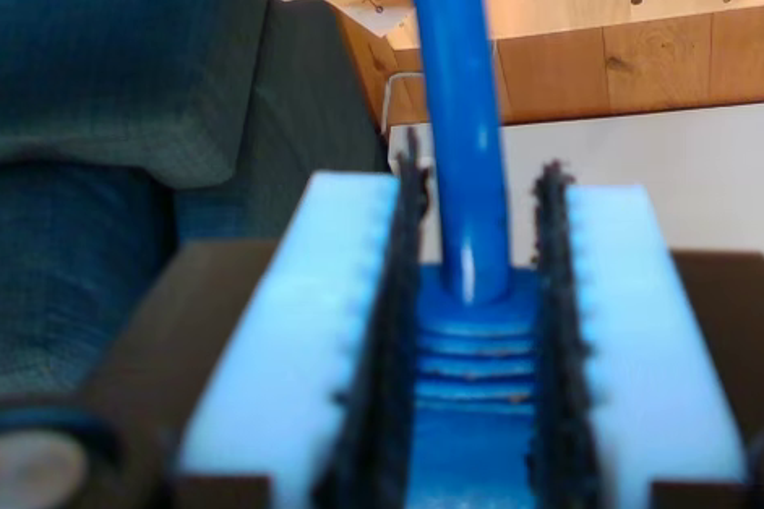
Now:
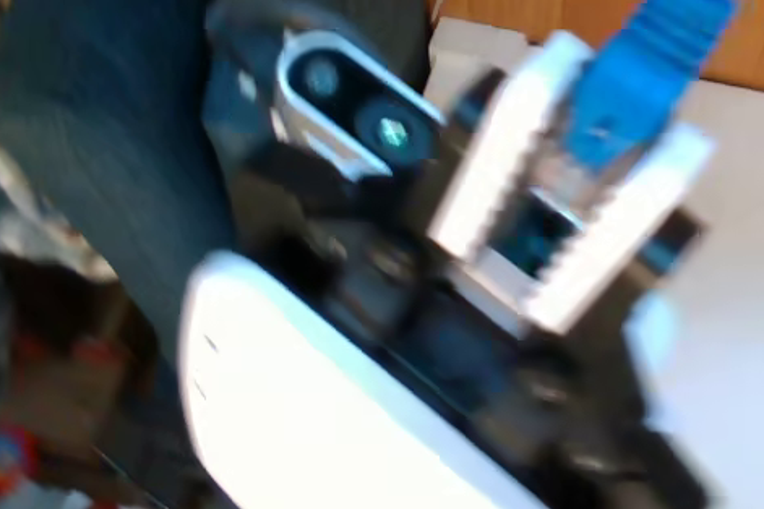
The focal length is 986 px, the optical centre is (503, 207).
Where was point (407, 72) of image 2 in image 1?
hidden
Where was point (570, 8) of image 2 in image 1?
[512, 81]
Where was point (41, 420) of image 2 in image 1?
out of view
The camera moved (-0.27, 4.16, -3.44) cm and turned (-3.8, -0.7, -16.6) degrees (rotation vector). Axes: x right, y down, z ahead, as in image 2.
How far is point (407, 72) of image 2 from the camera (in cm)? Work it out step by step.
In image 1: hidden, so can't triangulate
Depth: about 206.9 cm
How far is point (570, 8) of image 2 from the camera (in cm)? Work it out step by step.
In image 1: (512, 81)
Lens distortion: small
Corrected for the turn = (512, 81) rotated by (3.8, 0.7, 16.6) degrees = (570, 24)
Disparity in y = 24 - 8 = 16 px
Pixels from centre = 24 - 207 = -183 px
Depth = (focal length * move down - pixels from centre * move ahead) / disparity = (986 * 4.16 - (-183) * (-3.44)) / 16 = (4101.76 - 629.52) / 16 = 3472.24 / 16 = 217.0 cm
